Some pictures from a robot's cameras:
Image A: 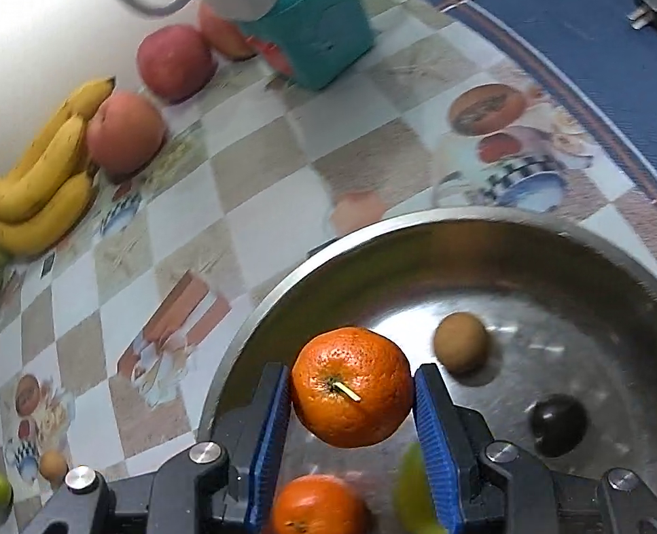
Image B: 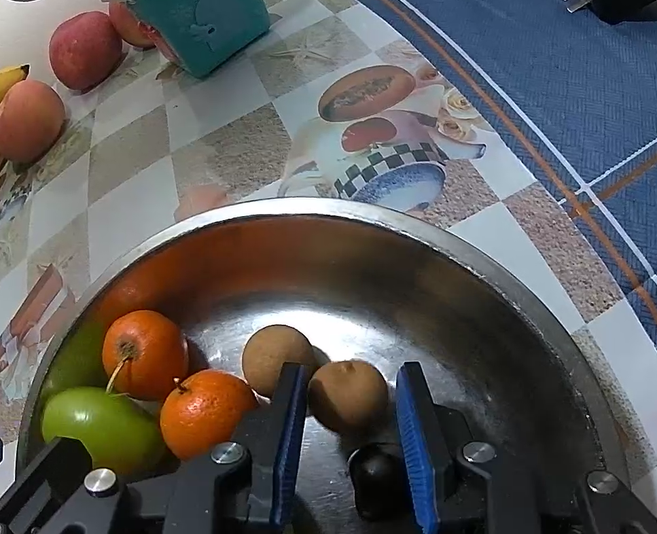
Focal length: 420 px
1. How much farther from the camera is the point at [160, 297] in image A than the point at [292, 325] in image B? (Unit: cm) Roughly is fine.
11 cm
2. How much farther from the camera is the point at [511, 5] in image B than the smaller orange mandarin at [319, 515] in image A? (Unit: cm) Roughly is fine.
7 cm
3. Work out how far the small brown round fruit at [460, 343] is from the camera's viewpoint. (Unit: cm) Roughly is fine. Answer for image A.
17 cm
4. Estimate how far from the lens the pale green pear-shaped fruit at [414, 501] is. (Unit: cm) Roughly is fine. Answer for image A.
14 cm
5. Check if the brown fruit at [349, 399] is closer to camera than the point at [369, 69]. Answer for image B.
Yes
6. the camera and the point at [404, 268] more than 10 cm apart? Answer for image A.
Yes
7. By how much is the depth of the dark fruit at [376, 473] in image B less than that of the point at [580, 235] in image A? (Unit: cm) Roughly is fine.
4 cm
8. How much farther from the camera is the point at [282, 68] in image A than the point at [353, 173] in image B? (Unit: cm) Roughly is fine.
11 cm
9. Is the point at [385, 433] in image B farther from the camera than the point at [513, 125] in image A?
No
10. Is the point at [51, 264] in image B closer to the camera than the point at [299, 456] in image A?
No
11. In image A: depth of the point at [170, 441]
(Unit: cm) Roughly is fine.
23 cm
